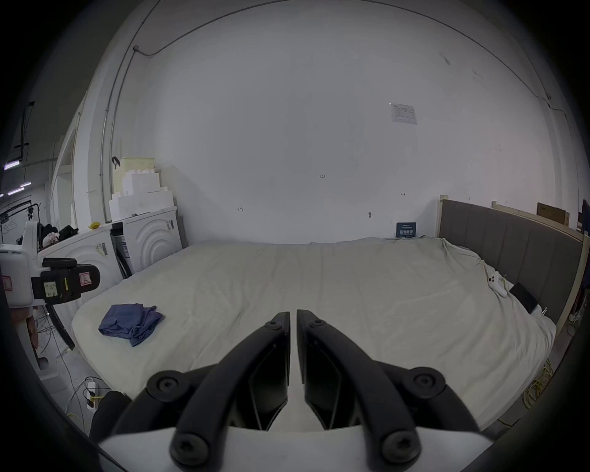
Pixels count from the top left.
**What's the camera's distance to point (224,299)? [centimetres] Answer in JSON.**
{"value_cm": 59.6}

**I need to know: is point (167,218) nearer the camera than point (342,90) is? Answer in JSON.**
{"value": false}

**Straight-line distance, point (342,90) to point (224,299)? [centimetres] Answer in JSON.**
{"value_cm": 150.3}

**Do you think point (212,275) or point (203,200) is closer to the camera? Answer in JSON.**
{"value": "point (212,275)"}

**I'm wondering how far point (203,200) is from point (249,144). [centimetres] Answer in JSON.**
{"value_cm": 61.4}

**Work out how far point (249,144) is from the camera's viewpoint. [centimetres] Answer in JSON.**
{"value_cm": 118.0}

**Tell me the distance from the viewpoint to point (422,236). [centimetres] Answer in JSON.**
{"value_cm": 110.6}

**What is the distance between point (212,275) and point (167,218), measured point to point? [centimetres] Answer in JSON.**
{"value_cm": 83.5}

